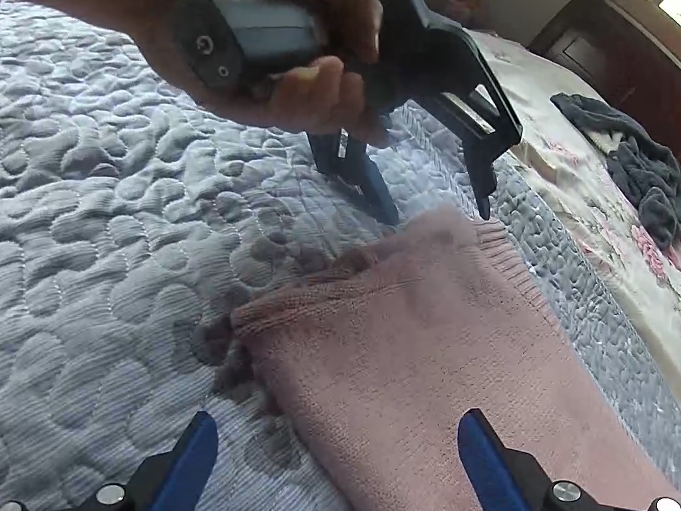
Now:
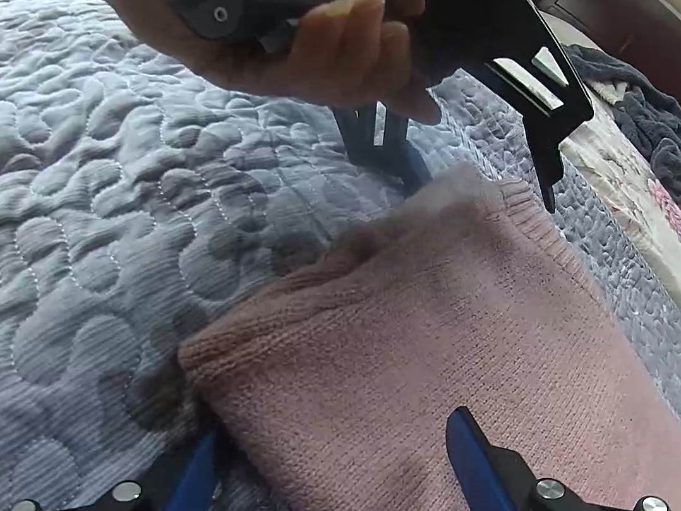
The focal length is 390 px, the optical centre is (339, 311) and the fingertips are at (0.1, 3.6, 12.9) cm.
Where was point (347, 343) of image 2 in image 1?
[345, 323]
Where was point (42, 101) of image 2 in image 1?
[118, 122]
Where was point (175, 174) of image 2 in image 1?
[226, 196]
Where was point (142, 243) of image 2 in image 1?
[203, 243]
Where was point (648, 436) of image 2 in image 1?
[604, 449]
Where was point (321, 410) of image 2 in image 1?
[325, 364]
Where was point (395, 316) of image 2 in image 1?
[380, 311]
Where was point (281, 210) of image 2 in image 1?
[302, 230]
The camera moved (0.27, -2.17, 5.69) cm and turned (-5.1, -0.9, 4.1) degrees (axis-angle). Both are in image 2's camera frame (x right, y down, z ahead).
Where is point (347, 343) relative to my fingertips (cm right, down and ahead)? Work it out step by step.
Match in image 1: (345, 323)
Lens distortion: small
With the camera's turn undone = (345, 323) rotated by (5.1, 0.9, -4.1) degrees = (351, 288)
Parallax in y = 288 - 343 = -55 px
Pixels from centre = 288 - 311 = -23 px
Depth = (focal length * move down - pixels from centre * move ahead) / parallax = (390 * (-2.17) - (-23) * 5.69) / (-55) = (-846.3 - (-130.87)) / (-55) = -715.43 / (-55) = 13.0 cm
Right of the camera = (x - centre x) * depth / focal length = (347 - 339) * 13.0 / 390 = 0.3 cm
Down from the camera = (y - centre y) * depth / focal length = (343 - 311) * 13.0 / 390 = 1.1 cm
From the fingertips = (right, down, depth) - fingertips = (0.3, 1.1, 13.0) - (0.1, 3.6, 12.9) = (0.2, -2.5, 0.1) cm
Between the fingers? no
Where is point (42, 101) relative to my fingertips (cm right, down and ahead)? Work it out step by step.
Match in image 1: (118, 122)
Lens distortion: too large to triangulate
Depth by eye ~ 13.0 cm
Right of the camera ~ -14.9 cm
Down from the camera ~ -10.6 cm
From the fingertips = (right, down, depth) - fingertips = (-14.9, -10.6, 13.0) - (0.1, 3.6, 12.9) = (-15.0, -14.2, 0.1) cm
Between the fingers? no
